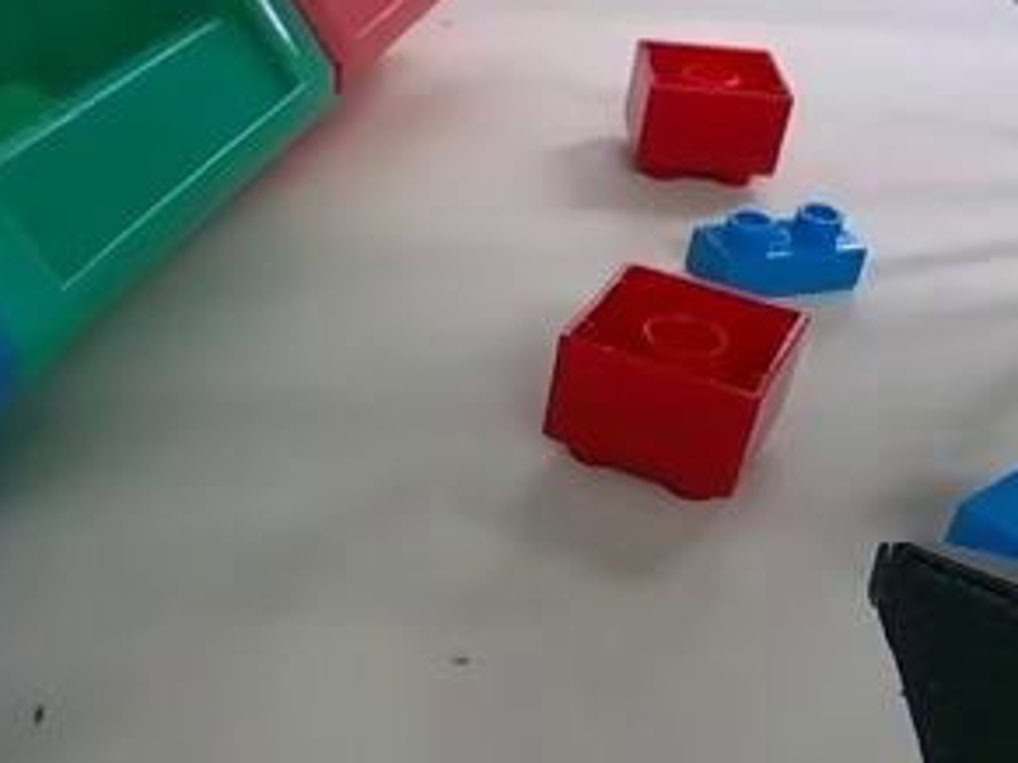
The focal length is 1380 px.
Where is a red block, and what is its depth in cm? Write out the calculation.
Pixel: (673, 372)
Edge pixels: (560, 341), (775, 415)
Size in pixels = sqrt((775 - 560)^2 + (415 - 341)^2) = 227 px
Actual size ≈ 3.5 cm
Distance from the camera = focal length * actual size / size in pixels = 1380 * 3.5 / 227 = 21.3 cm
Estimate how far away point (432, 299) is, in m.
0.267
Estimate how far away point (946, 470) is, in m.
0.229
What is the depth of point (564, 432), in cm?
22.6
